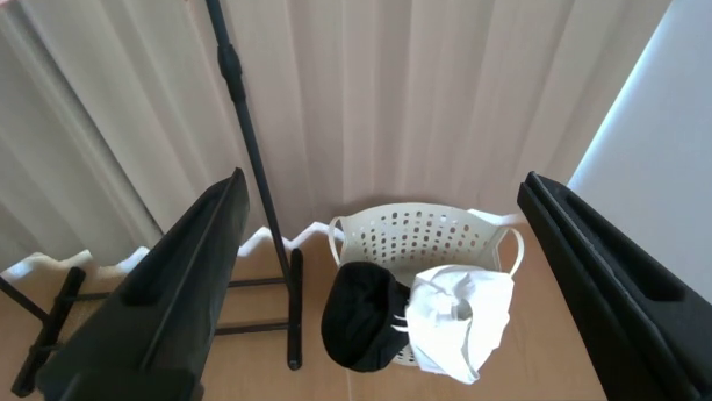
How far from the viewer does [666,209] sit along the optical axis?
979mm

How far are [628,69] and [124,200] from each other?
4.895 ft

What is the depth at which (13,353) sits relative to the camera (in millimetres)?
1141

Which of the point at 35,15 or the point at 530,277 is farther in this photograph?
the point at 530,277

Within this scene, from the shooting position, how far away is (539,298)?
4.073 ft

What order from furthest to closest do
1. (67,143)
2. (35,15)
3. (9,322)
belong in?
(9,322)
(67,143)
(35,15)

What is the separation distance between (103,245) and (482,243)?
121.2cm

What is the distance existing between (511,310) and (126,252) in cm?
132.7

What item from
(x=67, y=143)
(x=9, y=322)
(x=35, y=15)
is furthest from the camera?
(x=9, y=322)

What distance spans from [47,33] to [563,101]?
1.30 metres

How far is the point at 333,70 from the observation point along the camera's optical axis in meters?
0.94

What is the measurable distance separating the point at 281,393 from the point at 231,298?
364mm

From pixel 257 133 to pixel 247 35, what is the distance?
0.27 m

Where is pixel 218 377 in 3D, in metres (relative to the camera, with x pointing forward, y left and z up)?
(1.077, 0.395, -0.512)

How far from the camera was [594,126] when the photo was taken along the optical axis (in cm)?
118.9

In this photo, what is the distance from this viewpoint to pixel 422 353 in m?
0.79

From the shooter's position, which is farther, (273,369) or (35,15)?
(273,369)

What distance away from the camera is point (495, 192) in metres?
1.39

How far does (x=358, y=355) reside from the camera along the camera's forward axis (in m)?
0.78

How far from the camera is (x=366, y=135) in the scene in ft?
3.65

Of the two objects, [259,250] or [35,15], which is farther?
[259,250]

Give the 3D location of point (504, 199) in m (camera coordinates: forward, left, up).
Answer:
(1.426, -0.571, 0.004)

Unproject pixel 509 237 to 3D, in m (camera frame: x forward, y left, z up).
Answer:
(1.448, -0.599, -0.145)
